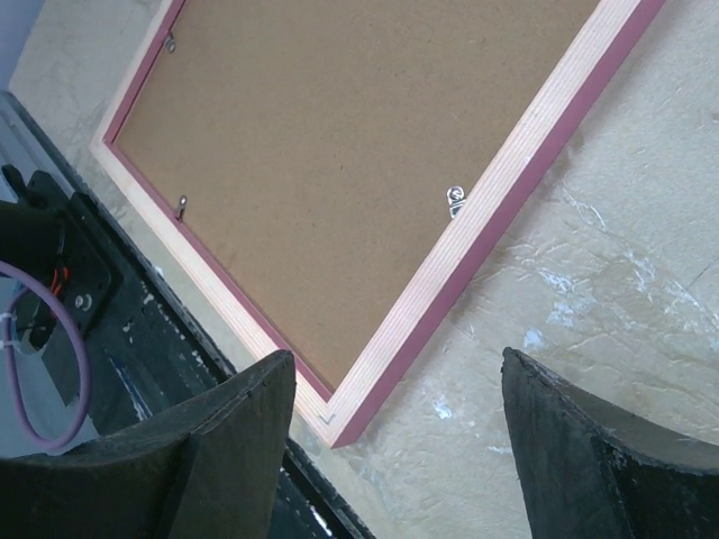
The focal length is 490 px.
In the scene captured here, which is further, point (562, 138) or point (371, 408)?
point (371, 408)

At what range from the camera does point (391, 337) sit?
0.222 meters

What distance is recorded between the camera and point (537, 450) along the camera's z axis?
103 millimetres

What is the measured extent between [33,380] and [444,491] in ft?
1.324

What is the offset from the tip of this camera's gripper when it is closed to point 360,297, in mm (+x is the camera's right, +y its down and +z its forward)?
(-11, -14, 100)

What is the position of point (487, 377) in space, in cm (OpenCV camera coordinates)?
(5.7, 4.8, 21.2)

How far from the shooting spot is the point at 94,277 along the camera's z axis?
40.7 cm

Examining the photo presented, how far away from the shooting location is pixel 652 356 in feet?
0.577

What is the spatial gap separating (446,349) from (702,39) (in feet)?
0.548

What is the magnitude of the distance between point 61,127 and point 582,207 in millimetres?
504

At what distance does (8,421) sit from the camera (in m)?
0.464

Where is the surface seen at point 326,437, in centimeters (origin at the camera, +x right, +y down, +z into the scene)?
(-1.5, 8.0, 23.3)

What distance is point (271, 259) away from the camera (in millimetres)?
287

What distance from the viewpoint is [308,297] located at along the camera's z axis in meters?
0.267

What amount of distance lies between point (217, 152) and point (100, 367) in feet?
0.644

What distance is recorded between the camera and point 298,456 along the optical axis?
27.0 centimetres

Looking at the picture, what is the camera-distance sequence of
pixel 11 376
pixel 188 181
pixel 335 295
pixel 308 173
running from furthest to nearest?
1. pixel 11 376
2. pixel 188 181
3. pixel 308 173
4. pixel 335 295

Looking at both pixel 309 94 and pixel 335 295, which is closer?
pixel 335 295

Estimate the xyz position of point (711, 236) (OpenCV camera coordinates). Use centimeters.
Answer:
(13.2, -1.2, 17.1)

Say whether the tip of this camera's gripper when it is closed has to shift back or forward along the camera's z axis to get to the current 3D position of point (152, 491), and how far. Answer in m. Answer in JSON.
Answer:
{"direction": "back", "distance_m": 0.081}

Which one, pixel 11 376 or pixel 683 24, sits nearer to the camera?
pixel 683 24

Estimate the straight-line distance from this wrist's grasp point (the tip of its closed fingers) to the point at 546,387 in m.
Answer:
0.054

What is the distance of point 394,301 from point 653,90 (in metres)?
0.144

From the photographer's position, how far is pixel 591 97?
19.9cm

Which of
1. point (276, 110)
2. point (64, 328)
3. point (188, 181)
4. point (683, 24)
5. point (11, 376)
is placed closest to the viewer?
point (683, 24)

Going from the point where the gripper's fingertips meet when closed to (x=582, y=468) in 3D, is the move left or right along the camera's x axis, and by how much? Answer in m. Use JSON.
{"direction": "right", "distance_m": 0.026}

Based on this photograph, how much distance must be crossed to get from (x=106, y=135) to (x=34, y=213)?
0.093 m
